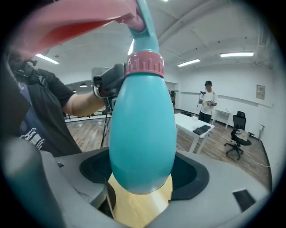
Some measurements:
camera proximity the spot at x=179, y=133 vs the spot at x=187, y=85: The spot at x=179, y=133.
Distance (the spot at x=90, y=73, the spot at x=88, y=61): 83 cm.
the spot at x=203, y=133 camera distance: 77 cm.
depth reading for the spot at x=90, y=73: 321 cm.
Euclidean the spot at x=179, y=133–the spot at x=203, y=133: 171 cm.
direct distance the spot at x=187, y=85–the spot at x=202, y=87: 134 cm.
